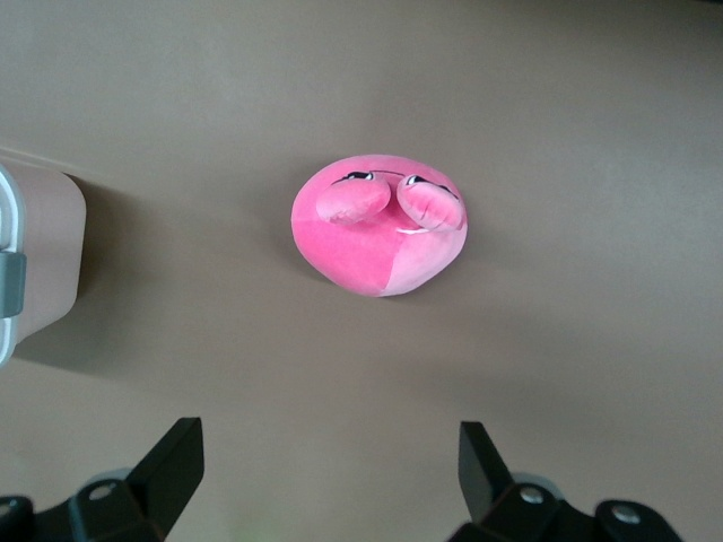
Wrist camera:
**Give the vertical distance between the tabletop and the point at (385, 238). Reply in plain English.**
The point at (385, 238) is 14.2 centimeters above the tabletop.

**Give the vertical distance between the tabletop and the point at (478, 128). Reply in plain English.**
Measured up from the tabletop, the point at (478, 128) is at 0.0 centimeters.

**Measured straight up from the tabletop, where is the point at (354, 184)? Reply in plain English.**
Measured up from the tabletop, the point at (354, 184) is at 18.4 centimeters.

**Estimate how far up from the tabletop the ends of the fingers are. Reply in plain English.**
The fingertips are 38.8 centimeters off the tabletop.

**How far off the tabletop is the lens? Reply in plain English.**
The camera is 53.6 centimeters above the tabletop.

